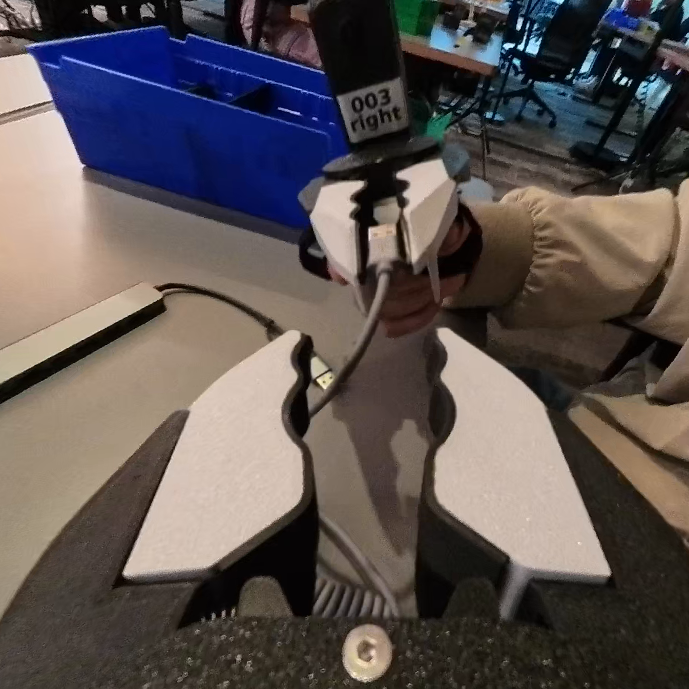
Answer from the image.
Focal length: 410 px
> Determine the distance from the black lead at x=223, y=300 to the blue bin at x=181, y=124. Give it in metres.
about 0.182 metres
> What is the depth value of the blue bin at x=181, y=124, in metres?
about 0.403 metres
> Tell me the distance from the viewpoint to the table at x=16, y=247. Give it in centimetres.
about 35.7 centimetres
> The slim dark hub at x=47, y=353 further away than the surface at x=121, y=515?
yes
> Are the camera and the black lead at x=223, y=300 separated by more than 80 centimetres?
no
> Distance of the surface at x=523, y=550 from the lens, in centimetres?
about 6.0 centimetres
